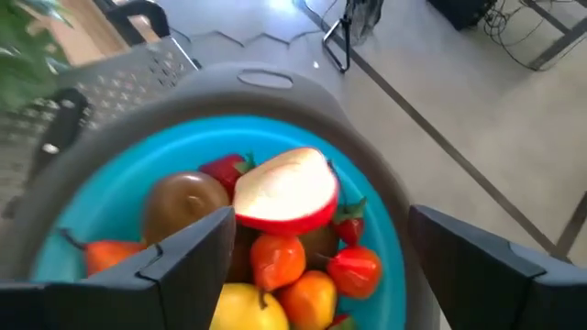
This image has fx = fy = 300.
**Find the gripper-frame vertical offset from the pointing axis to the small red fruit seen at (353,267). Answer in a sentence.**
In the gripper frame, the vertical correction needed to align with the small red fruit seen at (353,267) is 5.0 cm down.

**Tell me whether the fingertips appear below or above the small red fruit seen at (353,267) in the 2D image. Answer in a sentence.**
In the 2D image, the fingertips are above the small red fruit seen at (353,267).

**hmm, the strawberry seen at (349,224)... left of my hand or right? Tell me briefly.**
Right, I think.

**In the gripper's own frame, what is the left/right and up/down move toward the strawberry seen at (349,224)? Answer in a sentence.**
In the gripper's own frame, pointing the fingers straight at the strawberry seen at (349,224) calls for a shift of 1.9 cm to the right and 3.8 cm down.

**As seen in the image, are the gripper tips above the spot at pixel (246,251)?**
Yes.

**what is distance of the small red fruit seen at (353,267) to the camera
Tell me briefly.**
Close to 15.6 cm.

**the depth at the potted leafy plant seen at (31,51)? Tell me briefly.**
Approximately 22.1 cm.

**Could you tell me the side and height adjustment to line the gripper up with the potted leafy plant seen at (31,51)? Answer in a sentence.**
Go 21.3 cm to the left and 5.8 cm up.

